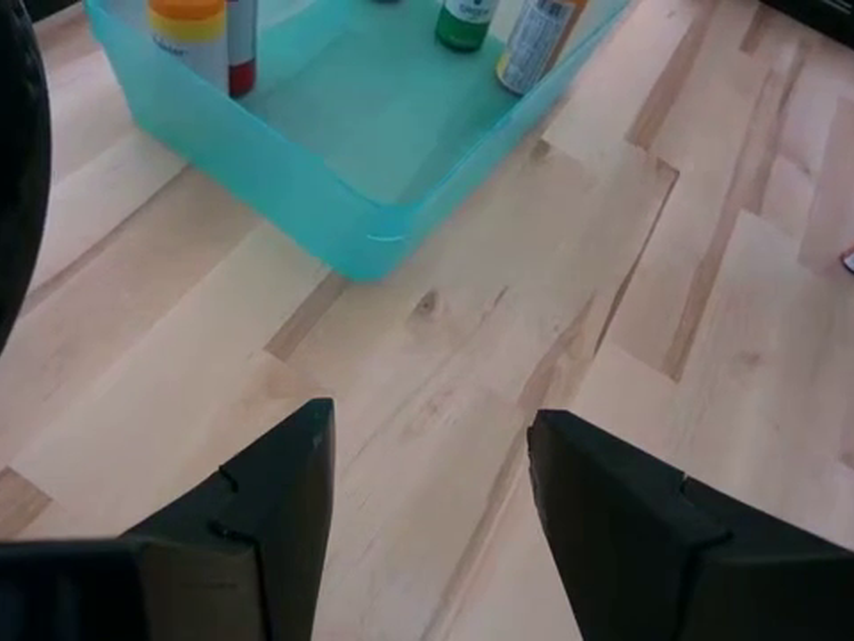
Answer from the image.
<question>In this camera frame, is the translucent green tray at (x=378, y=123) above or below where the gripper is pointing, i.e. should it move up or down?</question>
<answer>up</answer>
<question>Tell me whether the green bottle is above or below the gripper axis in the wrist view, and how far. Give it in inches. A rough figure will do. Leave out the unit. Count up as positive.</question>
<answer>+4</answer>
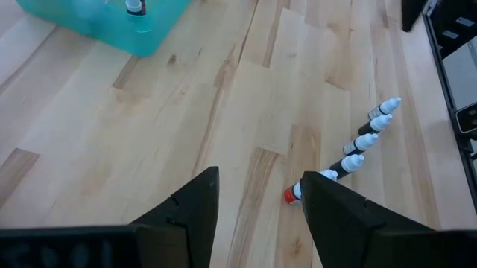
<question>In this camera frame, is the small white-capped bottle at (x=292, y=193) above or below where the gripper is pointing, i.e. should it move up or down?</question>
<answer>down</answer>
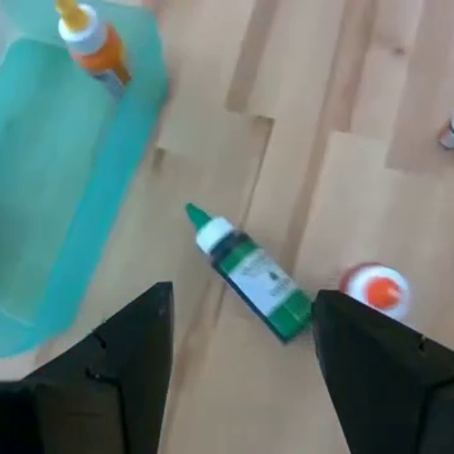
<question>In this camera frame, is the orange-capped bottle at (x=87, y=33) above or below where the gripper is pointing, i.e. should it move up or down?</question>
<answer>up</answer>
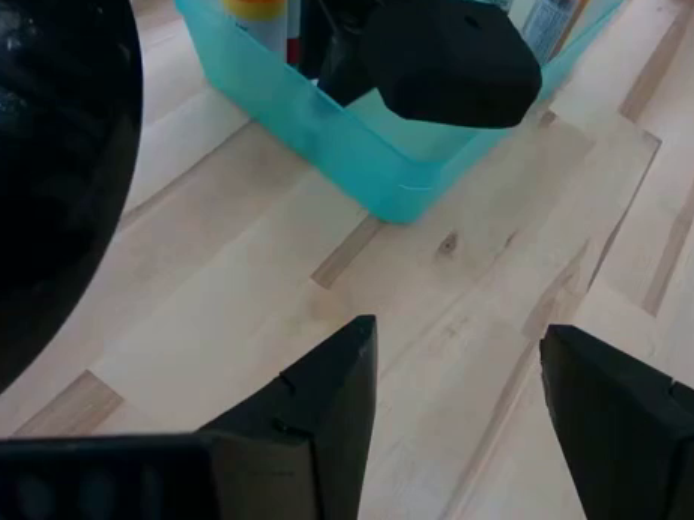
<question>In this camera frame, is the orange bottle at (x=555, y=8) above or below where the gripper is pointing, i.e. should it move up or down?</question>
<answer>up</answer>
